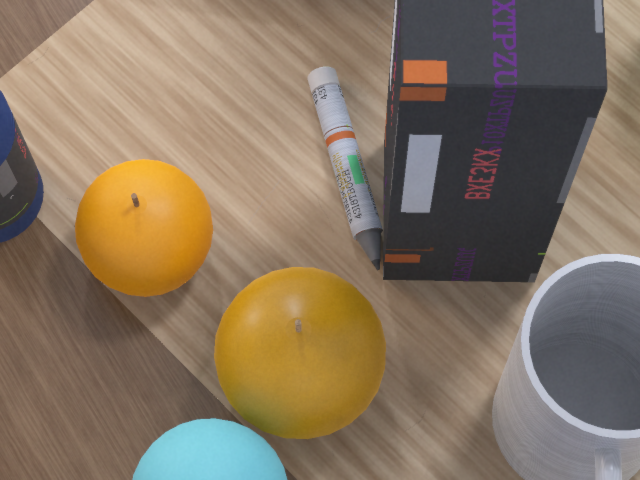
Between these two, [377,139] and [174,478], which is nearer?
[174,478]

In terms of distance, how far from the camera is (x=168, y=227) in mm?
667

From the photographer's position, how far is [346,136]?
72.4 centimetres

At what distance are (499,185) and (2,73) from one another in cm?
27.6

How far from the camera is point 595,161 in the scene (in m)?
0.734

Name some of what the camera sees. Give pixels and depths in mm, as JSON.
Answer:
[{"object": "marker", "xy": [346, 161], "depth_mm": 720}]

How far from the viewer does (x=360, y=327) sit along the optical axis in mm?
644

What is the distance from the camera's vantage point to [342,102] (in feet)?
2.404

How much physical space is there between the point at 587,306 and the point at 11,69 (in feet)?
0.996

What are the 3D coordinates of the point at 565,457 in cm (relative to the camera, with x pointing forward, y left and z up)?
(61.6, -9.8, -8.7)

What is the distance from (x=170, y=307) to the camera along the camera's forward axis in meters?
0.710

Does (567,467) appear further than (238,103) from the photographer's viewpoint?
No

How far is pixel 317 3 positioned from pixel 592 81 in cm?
26.7

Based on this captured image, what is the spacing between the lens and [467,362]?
70.0 cm

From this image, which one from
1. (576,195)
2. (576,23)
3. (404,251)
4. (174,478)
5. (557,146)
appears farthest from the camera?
(576,195)

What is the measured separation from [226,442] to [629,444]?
0.161m

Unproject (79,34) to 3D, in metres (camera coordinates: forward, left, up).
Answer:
(0.760, 0.118, 0.101)

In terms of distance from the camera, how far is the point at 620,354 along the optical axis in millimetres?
689
